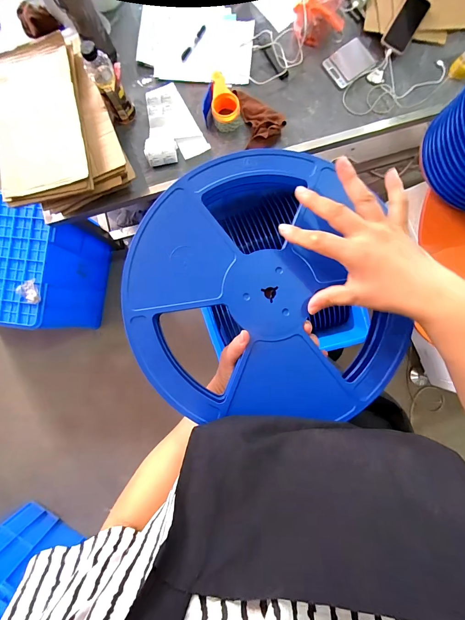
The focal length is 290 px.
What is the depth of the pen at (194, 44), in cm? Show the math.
Opposite edges: (205, 26), (181, 60)
Physical span across the line of sight ≈ 13.1 cm
Apparent span = √((205 − 181)² + (60 − 26)²) = 42 px
Distance from the camera = focal length × physical span / apparent span = 290 × 13.1 / 42 = 90.5 cm
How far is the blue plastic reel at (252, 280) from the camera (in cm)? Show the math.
Opposite edges: (123, 322), (413, 324)
Physical span across the line of sight ≈ 32.5 cm
Apparent span = √((413 − 123)² + (324 − 322)²) = 290 px
Distance from the camera = focal length × physical span / apparent span = 290 × 32.5 / 290 = 32.5 cm
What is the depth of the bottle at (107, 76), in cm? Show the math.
Opposite edges: (83, 39), (128, 122)
Physical span across the line of sight ≈ 26.2 cm
Apparent span = √((128 − 83)² + (122 − 39)²) = 94 px
Distance from the camera = focal length × physical span / apparent span = 290 × 26.2 / 94 = 80.8 cm
